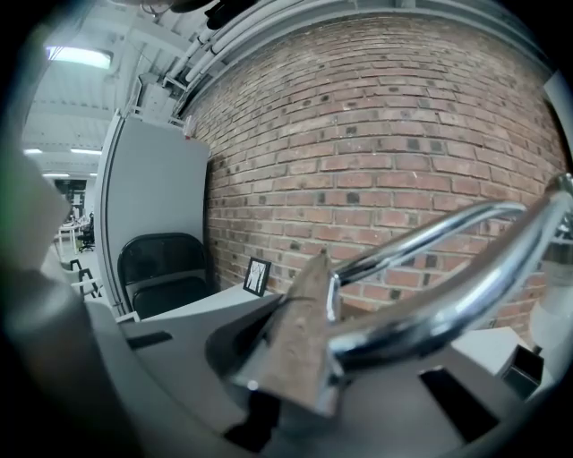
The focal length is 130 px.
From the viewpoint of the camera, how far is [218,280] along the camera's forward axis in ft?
2.512

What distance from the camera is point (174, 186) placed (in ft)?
1.719

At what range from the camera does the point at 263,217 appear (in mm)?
559

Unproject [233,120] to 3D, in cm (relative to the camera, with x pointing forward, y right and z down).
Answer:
(65.6, -34.2, -66.3)

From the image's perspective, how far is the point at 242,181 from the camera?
0.616 meters

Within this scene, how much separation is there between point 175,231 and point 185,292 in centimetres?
31.3

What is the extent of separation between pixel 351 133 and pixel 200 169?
74.5 cm

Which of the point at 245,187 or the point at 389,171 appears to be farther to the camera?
the point at 245,187

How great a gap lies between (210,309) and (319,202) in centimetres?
53.2

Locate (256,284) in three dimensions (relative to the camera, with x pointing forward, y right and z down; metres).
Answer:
(0.535, -0.138, 0.231)

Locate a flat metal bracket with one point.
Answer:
[300,331]

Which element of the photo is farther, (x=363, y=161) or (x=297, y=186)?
(x=297, y=186)

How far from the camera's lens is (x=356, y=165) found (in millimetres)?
372

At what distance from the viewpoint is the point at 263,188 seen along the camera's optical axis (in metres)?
0.552

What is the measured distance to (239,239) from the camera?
64.1cm

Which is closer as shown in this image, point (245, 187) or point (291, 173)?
point (291, 173)

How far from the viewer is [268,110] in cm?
52.7

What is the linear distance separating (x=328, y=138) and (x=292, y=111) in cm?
22.9
